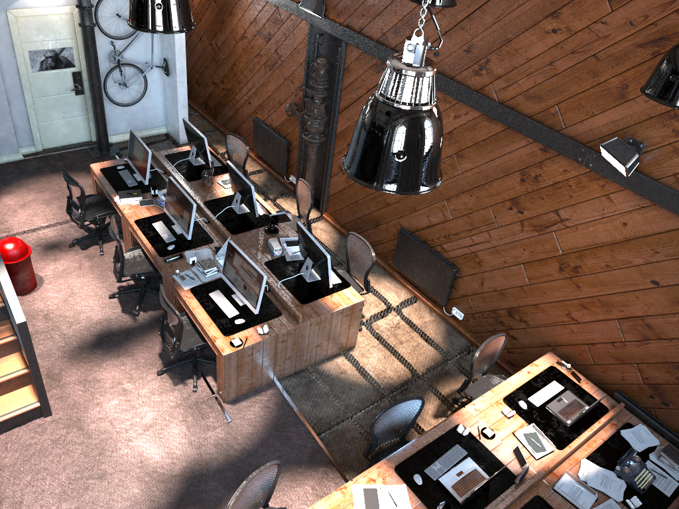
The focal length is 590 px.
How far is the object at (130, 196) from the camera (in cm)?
762.8
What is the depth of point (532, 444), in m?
5.261
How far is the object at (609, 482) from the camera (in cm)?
503.3
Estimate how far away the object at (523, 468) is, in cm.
504.7
